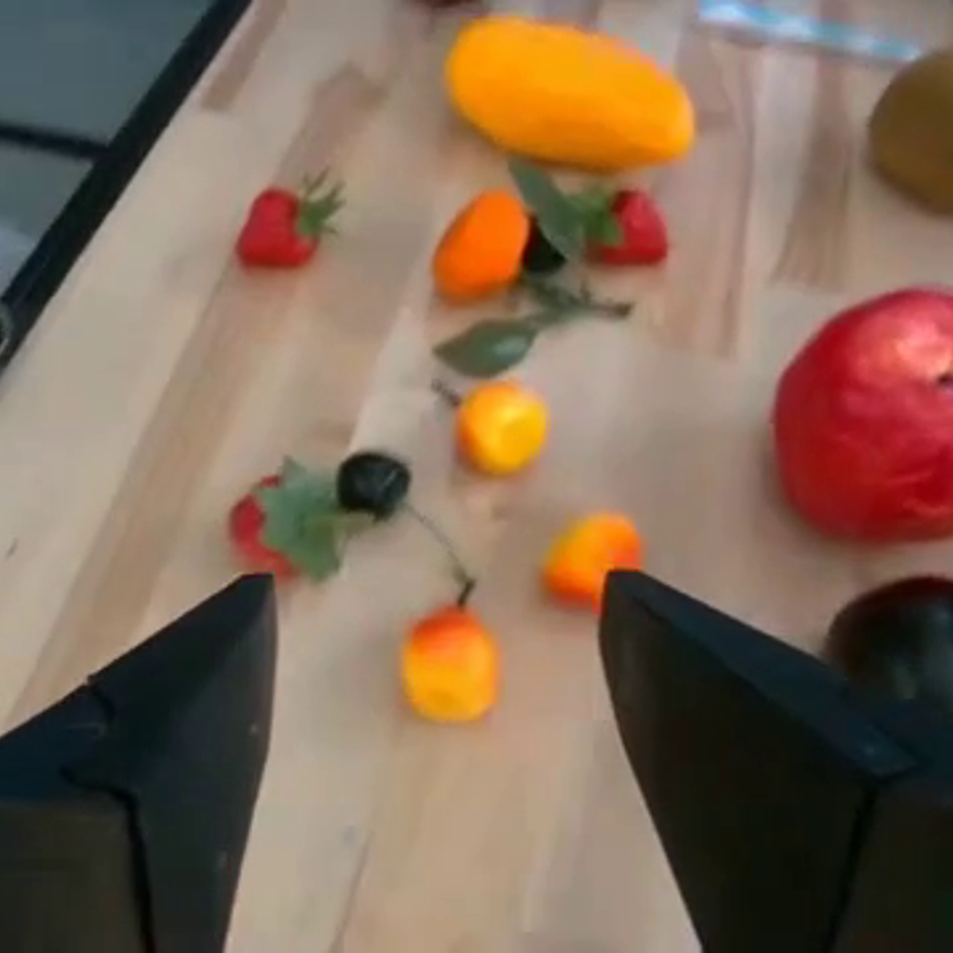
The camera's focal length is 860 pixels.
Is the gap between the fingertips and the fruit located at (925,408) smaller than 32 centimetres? Yes.
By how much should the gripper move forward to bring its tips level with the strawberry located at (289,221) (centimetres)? 26.0 centimetres along the approach axis.
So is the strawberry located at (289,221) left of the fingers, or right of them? It's left for the strawberry located at (289,221).
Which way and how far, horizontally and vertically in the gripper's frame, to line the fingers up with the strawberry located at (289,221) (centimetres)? Go 4.5 centimetres to the left and 3.0 centimetres up.
